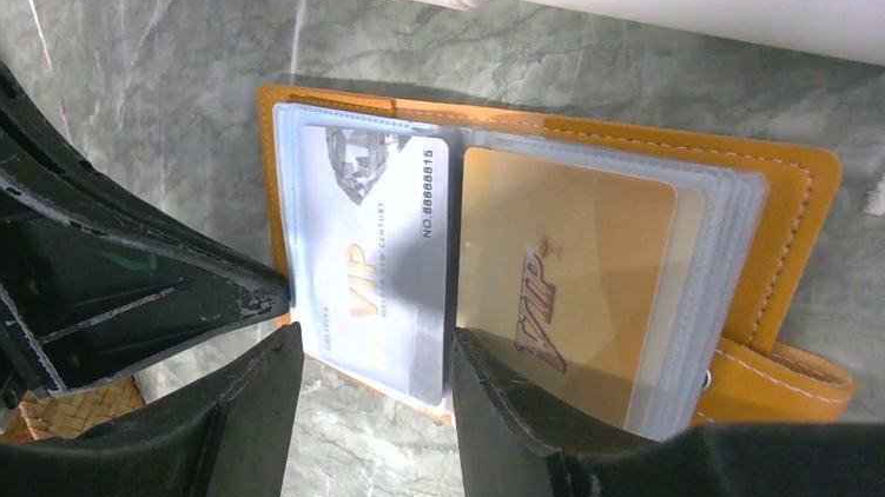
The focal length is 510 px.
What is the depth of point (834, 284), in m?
0.103
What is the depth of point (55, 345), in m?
0.167
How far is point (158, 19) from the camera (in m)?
0.205
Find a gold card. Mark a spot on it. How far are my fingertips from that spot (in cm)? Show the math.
Where the fingertips would meet: pixel (374, 337), depth ≈ 14.9 cm
Gold card: pixel (567, 223), depth ≈ 11.9 cm
Forward = object depth − fingertip depth = 11.9 − 14.9 = -3.0 cm
Right of the fingertips ≈ 4.6 cm
Down from the fingertips ≈ -3.0 cm
Straight-line distance = √(forward² + right² + down²) = √((-3.0)² + 4.6² + (-3.0)²) = 6.3 cm
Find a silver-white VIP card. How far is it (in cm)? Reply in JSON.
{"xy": [369, 223], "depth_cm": 15.9}
